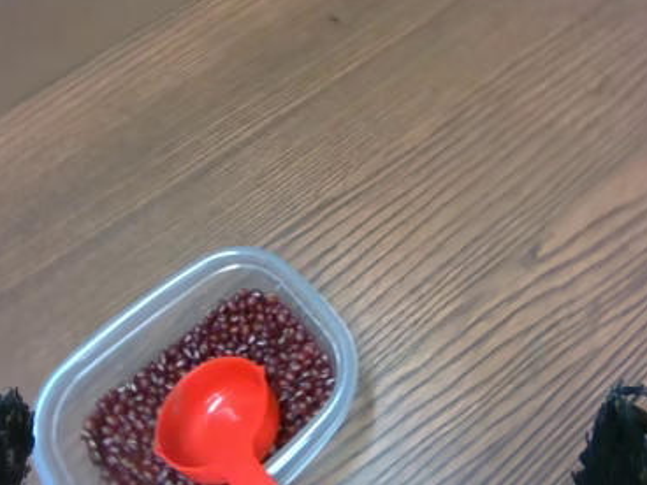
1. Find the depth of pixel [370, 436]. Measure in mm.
About 337 millimetres.
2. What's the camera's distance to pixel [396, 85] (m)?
Approximately 0.453 metres.
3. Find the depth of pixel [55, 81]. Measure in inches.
I'd estimate 19.3 inches.
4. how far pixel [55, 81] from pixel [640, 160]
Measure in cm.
About 47.4 centimetres apart.
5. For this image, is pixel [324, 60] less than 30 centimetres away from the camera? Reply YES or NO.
NO
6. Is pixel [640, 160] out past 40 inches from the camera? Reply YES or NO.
NO
